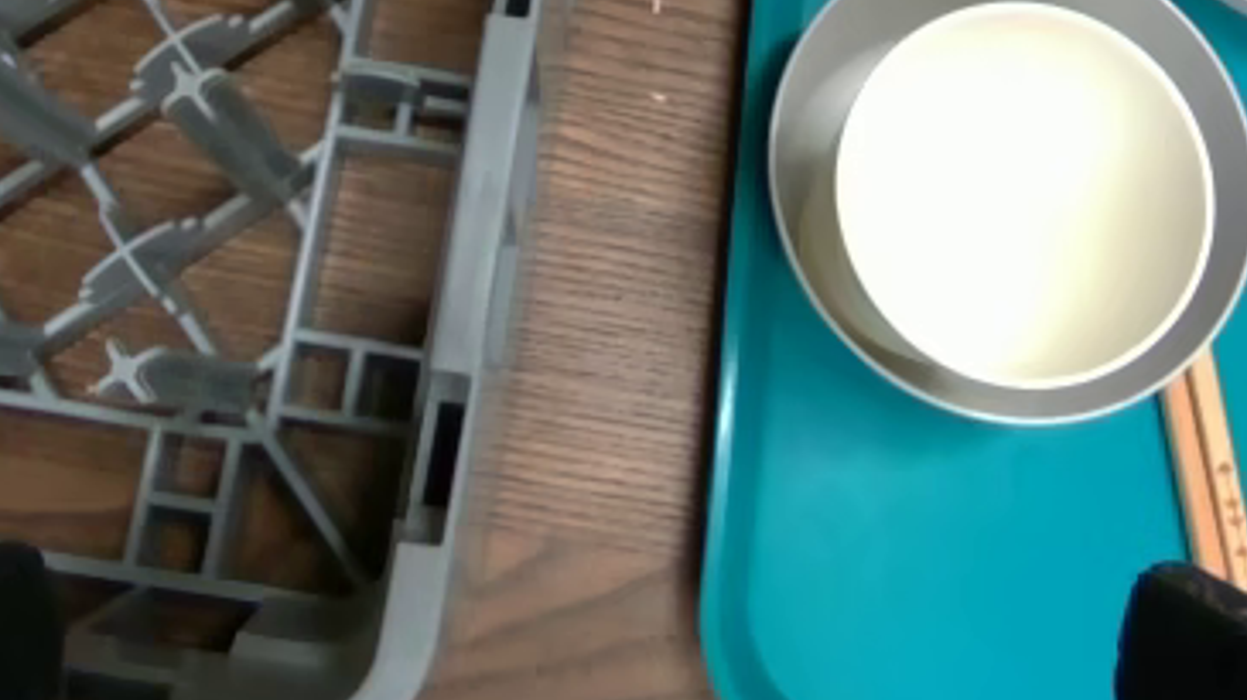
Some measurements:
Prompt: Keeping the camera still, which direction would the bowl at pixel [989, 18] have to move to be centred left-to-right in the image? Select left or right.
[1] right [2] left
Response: [2] left

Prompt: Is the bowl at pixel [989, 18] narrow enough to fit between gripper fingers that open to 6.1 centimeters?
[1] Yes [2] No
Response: [2] No

